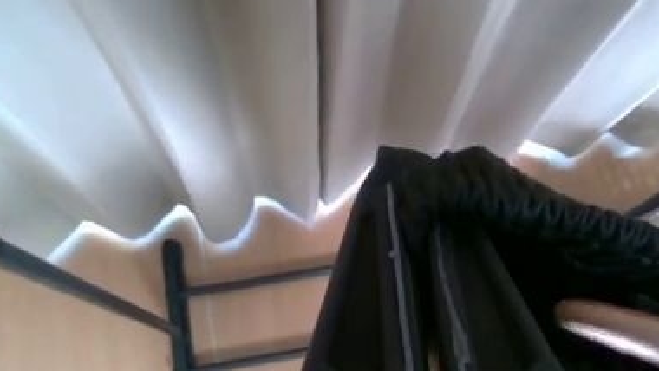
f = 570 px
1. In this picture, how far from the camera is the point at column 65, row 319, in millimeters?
Looks like 1237 mm.
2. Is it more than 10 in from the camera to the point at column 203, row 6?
yes
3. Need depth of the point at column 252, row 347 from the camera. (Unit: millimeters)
About 1199 mm.
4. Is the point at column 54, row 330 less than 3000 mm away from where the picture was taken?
yes
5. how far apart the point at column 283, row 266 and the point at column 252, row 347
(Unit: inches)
Somewhere around 7.5 in.
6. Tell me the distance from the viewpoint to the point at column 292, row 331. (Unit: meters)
1.211 m or so.
